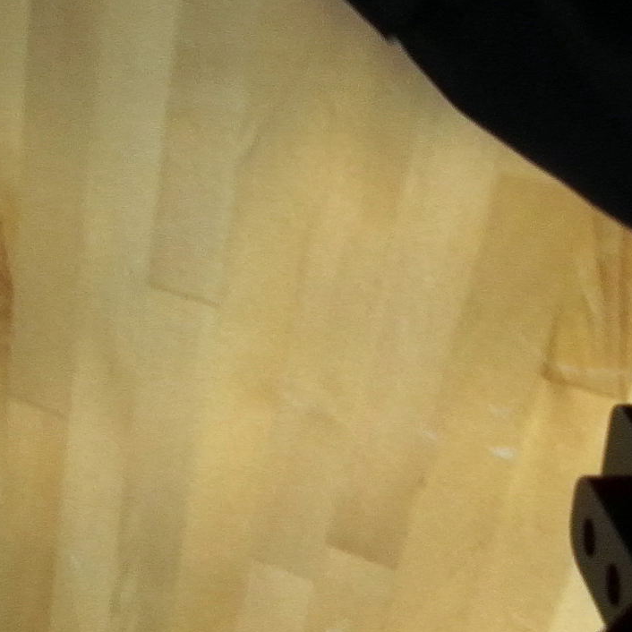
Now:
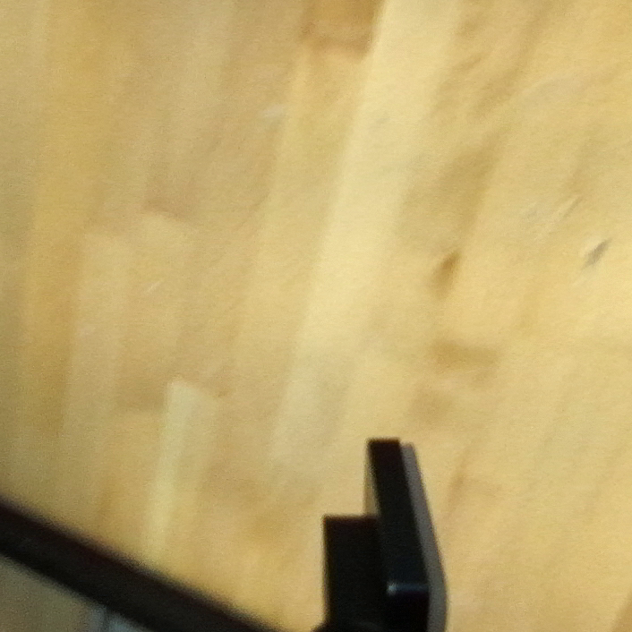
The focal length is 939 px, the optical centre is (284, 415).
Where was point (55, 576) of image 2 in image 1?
out of view
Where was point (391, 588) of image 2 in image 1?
on the gripper
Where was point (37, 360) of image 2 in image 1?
out of view
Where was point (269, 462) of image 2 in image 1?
out of view
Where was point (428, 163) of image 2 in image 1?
out of view
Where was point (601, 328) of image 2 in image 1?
out of view
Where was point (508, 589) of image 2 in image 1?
out of view
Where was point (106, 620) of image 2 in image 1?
out of view
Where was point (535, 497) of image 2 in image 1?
out of view
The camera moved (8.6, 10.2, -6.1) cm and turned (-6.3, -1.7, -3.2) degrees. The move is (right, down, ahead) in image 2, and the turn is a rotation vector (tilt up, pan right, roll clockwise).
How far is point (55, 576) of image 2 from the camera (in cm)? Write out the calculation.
Match in image 1: out of view, so can't triangulate
Depth by eye ≈ 50.3 cm
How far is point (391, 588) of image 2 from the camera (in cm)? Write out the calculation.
Match in image 1: it moves with the camera, so can't triangulate
Depth by eye ≈ 11.1 cm
